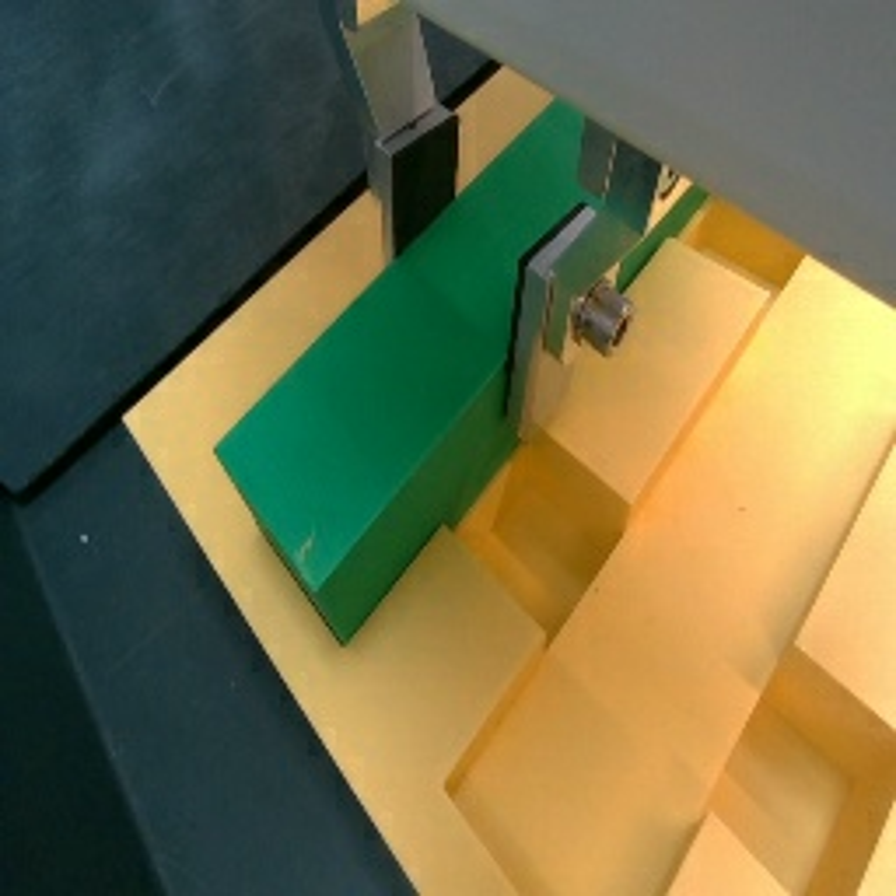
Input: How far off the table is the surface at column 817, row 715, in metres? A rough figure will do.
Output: ~0.03 m
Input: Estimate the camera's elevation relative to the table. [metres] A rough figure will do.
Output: ~0.17 m
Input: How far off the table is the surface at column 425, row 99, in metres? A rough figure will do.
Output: ~0.10 m
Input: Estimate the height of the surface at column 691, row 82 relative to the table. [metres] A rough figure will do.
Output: ~0.14 m
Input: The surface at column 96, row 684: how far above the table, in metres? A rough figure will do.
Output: ~0.00 m
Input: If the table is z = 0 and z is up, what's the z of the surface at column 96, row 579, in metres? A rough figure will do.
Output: ~0.00 m
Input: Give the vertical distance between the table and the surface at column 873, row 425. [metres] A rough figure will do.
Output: ~0.04 m
